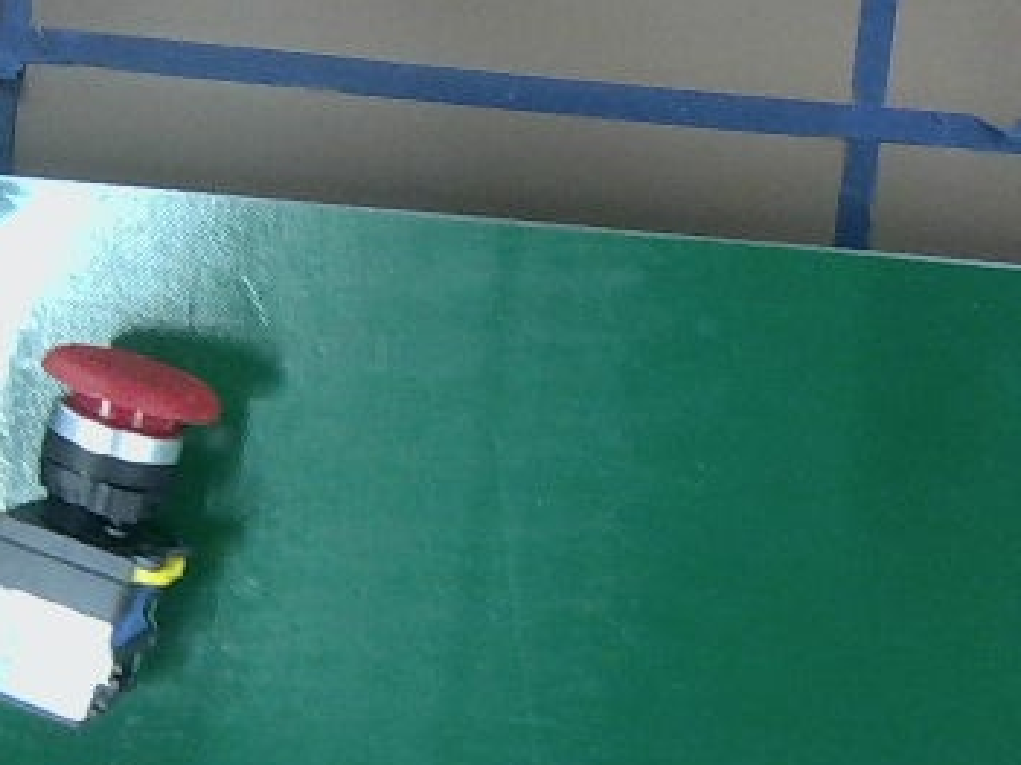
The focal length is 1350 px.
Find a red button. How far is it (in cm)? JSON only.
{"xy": [126, 391], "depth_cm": 29.9}
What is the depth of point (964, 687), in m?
0.319
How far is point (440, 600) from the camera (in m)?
0.321
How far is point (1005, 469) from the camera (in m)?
0.316
